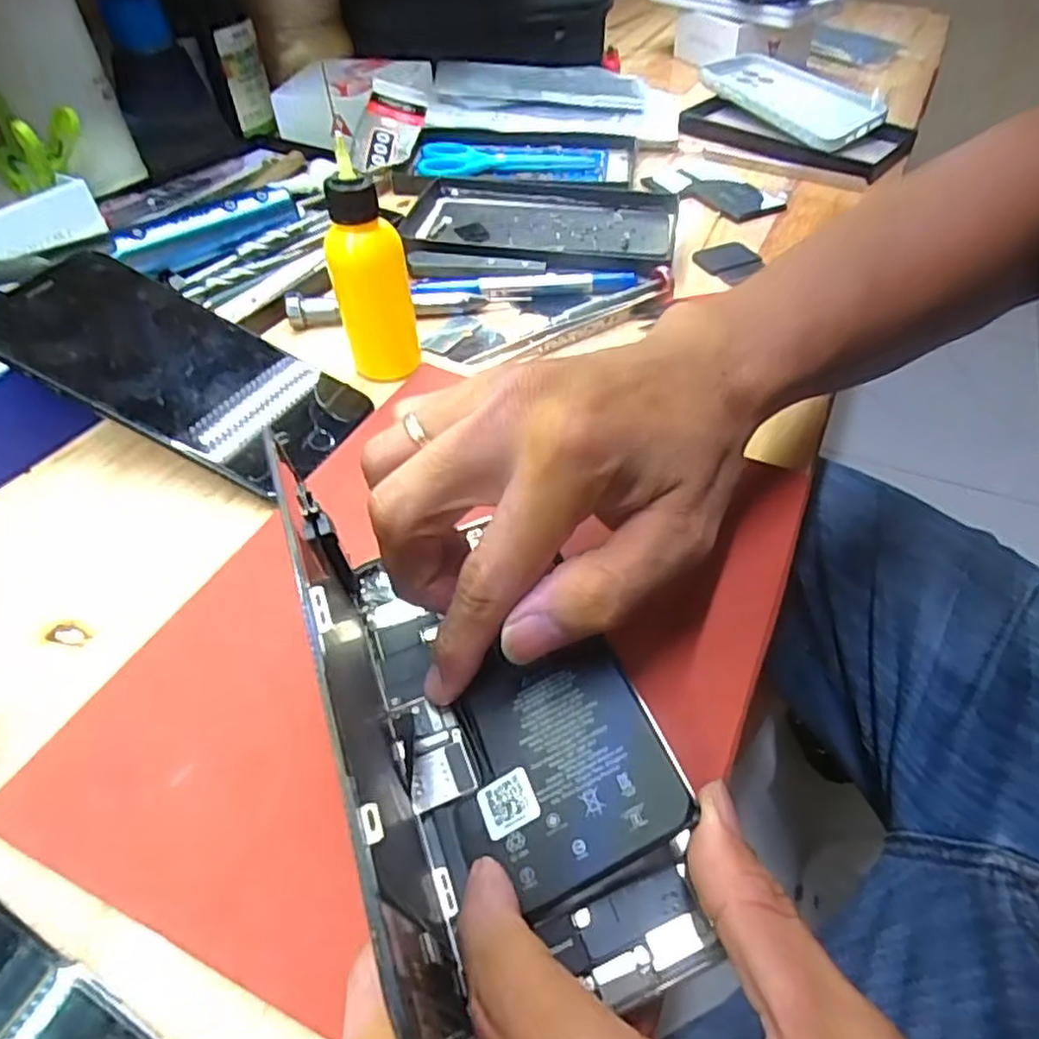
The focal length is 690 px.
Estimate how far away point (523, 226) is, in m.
0.468
